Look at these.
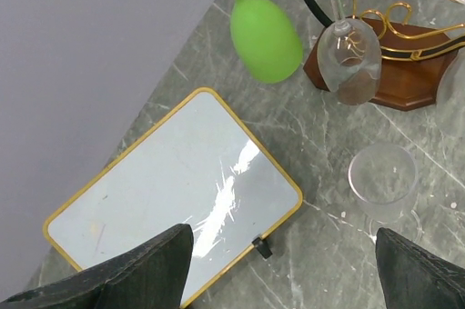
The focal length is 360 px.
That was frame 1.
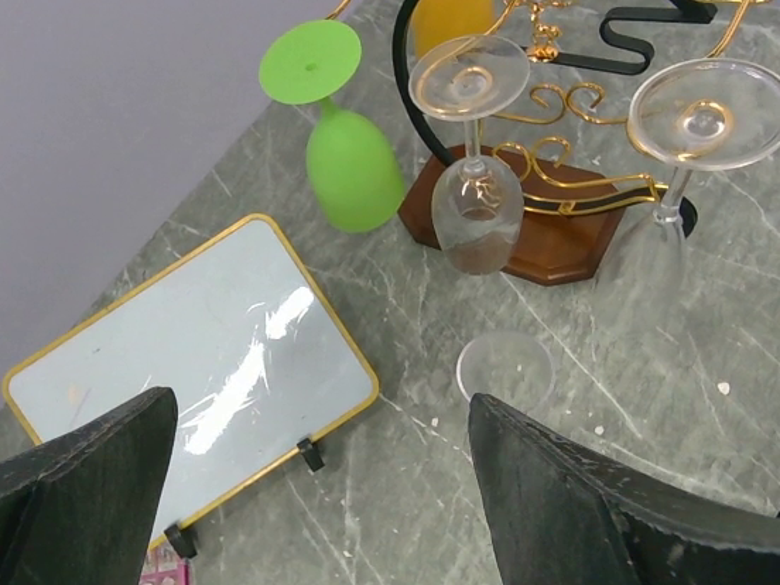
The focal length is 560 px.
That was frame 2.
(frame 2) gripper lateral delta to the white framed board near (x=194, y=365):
Left by 12.7 cm.
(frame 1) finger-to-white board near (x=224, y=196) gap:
34.8 cm.
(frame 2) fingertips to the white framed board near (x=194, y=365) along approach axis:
22.7 cm.
